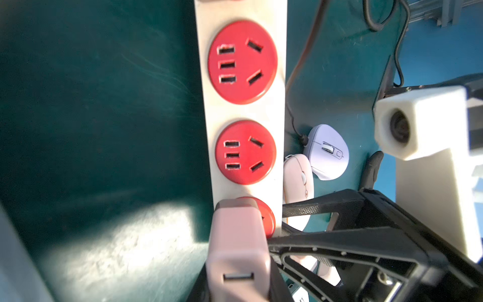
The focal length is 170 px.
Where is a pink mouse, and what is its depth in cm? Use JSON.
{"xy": [297, 178], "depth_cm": 18.9}
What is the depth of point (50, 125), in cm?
7.5
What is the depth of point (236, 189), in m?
0.100
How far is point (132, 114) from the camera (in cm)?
9.4
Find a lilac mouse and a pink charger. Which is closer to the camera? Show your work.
Lilac mouse: at (326, 151), depth ≈ 22.2 cm
Pink charger: at (239, 251), depth ≈ 6.4 cm
Depths: 6.4 < 22.2
Closer: pink charger
